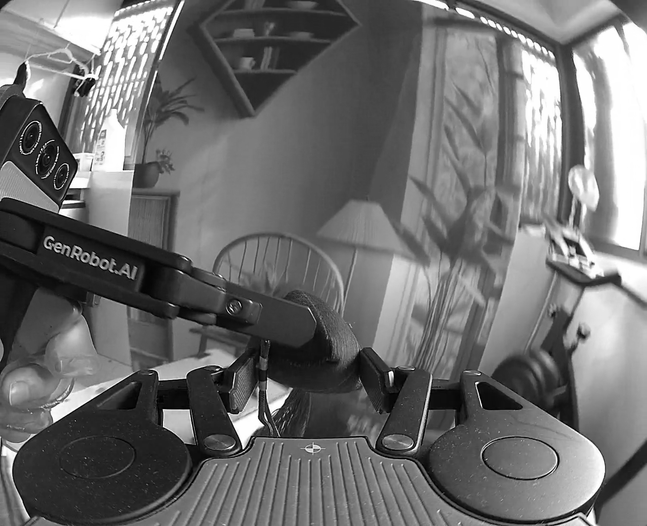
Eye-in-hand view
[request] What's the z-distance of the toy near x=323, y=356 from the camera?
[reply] 5.3 inches.
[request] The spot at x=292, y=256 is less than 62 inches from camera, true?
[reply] Yes.
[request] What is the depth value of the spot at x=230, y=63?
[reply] 29.2 inches.
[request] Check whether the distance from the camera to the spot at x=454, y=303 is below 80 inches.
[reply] Yes.
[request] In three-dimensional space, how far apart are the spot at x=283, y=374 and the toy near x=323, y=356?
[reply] 0.8 inches.
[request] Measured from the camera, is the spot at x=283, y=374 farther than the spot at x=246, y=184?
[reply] No.
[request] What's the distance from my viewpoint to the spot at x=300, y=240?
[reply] 33.5 inches.
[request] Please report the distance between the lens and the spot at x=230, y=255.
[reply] 34.6 inches.
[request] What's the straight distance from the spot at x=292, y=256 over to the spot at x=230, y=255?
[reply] 7.3 inches.
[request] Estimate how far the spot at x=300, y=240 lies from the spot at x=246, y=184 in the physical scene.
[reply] 8.9 inches.
